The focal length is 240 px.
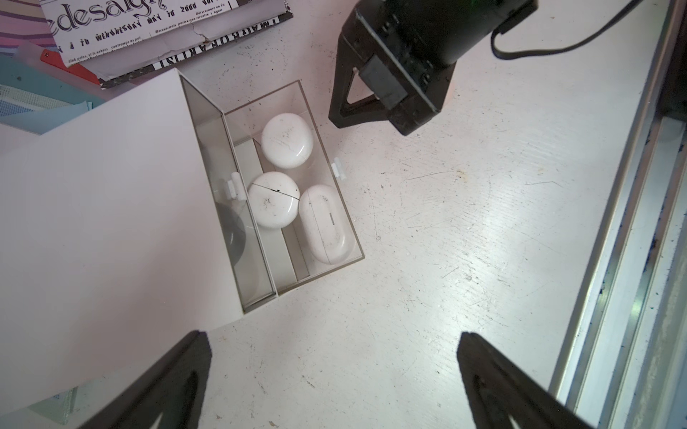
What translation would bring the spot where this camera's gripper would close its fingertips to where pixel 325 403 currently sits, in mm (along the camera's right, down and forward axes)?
(-20, 140, 158)

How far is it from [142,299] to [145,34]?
0.911ft

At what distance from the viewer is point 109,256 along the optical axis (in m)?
0.146

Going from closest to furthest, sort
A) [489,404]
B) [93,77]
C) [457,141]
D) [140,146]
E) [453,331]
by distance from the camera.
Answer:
[489,404] < [140,146] < [453,331] < [457,141] < [93,77]

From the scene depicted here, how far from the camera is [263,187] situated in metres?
0.217

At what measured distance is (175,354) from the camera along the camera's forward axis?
0.253 feet

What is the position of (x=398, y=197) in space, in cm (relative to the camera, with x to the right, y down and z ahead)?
(6.2, -1.4, 27.3)

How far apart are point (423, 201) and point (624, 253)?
20.0cm

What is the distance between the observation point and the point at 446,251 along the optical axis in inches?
10.20

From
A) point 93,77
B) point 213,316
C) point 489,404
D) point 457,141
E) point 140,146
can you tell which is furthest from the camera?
point 93,77

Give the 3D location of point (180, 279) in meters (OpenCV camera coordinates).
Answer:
(-0.094, 0.038, 0.138)

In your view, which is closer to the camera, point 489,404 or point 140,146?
point 489,404

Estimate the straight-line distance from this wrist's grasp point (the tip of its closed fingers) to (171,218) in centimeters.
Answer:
12.4

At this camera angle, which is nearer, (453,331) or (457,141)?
(453,331)

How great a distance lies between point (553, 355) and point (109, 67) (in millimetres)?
558

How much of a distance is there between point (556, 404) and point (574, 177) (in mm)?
279

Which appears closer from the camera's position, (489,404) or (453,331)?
(489,404)

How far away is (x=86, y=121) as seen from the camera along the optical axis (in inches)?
6.37

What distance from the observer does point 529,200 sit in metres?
0.257

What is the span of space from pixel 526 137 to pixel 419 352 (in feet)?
0.811

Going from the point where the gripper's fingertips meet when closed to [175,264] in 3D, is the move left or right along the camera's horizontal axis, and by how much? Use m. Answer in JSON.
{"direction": "left", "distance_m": 0.099}

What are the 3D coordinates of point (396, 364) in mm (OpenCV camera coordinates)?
(55, 151, 250)

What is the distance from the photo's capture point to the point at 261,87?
31.2 cm

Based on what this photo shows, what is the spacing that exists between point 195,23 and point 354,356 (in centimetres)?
39.3

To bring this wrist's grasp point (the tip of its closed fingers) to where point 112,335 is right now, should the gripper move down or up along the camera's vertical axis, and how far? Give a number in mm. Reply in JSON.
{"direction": "down", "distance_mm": 18}

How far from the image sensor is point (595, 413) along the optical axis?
224 millimetres

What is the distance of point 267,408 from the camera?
25.9cm
